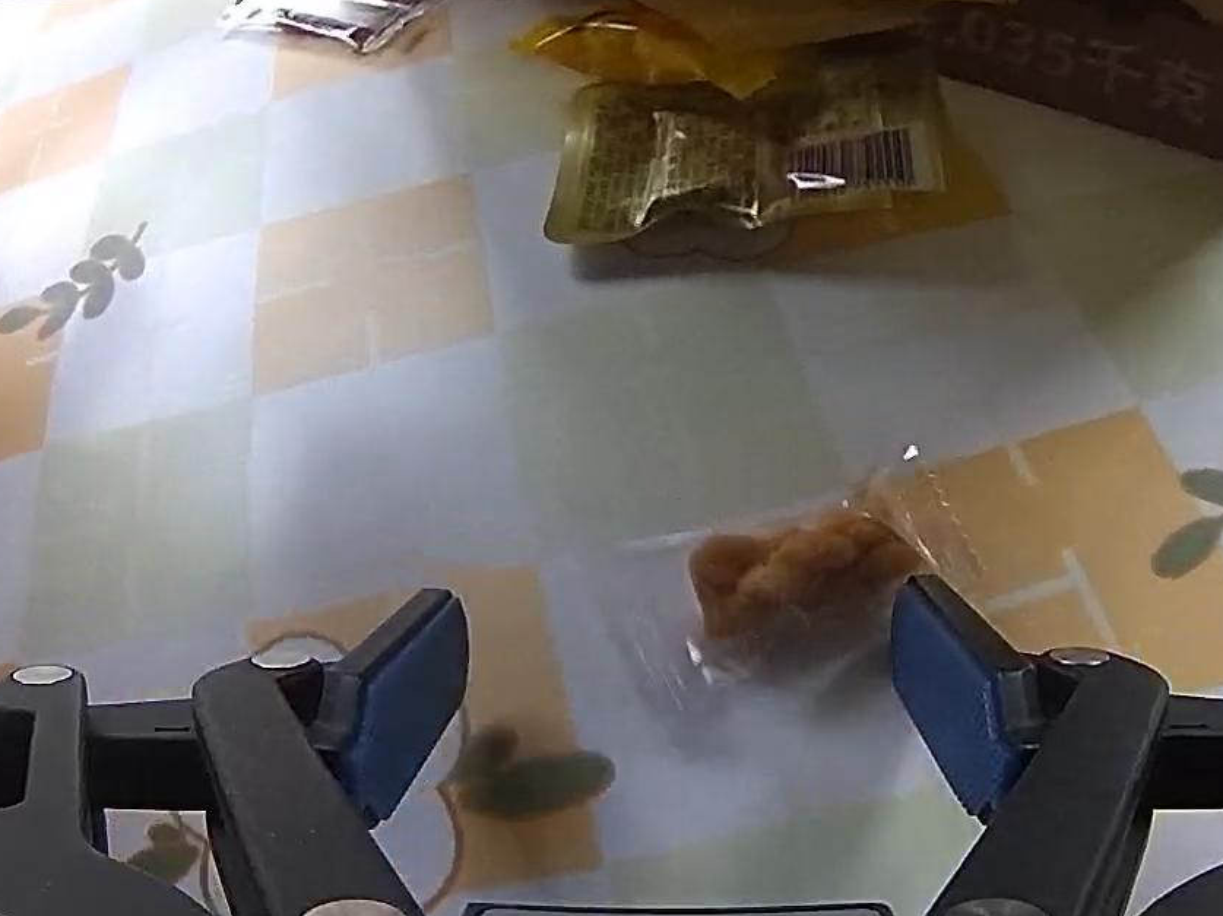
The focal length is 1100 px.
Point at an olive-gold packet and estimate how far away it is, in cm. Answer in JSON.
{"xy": [748, 168], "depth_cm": 24.1}
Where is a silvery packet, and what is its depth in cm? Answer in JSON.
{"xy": [351, 0], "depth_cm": 32.7}
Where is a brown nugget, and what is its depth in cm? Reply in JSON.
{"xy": [795, 590], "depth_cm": 17.5}
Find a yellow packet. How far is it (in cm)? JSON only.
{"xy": [649, 51], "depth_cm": 25.7}
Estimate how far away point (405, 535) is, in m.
0.200
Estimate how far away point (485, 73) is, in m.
0.291
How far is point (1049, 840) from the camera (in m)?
0.067
